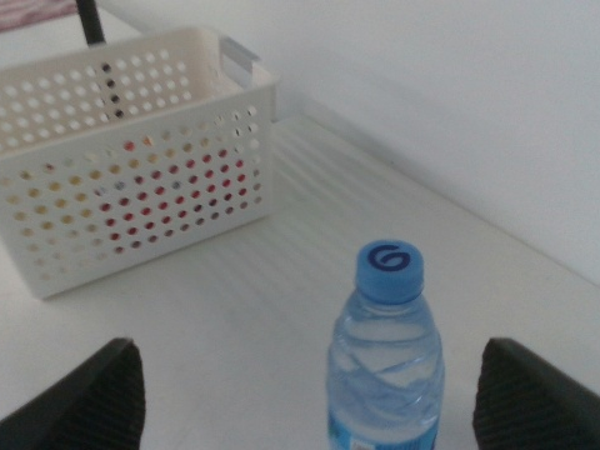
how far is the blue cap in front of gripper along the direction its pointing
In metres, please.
Still 0.142 metres.
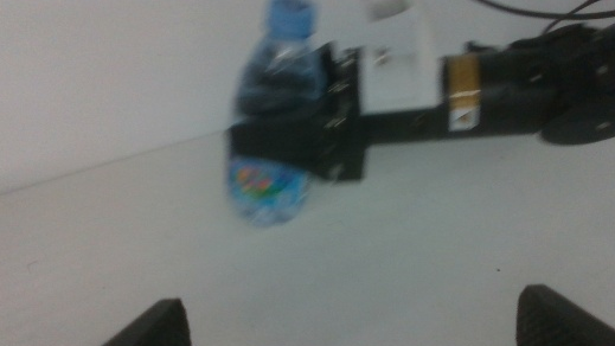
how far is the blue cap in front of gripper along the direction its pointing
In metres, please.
Still 0.248 metres.
